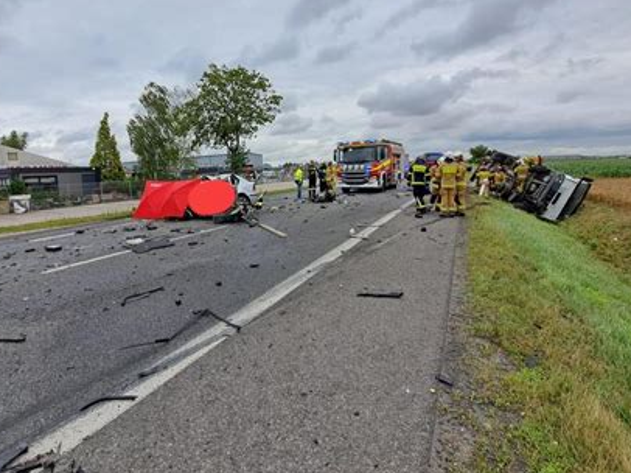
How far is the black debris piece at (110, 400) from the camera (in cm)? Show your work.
Edges: (81, 407), (137, 396)
Physical size ≈ 37.9 cm
Size in pixels = √((137 − 81)² + (407 − 396)²) = 57 px
Focal length ≈ 400 px
Distance = focal length × physical size / size in pixels = 400 × 37.9 / 57 = 266.0 cm
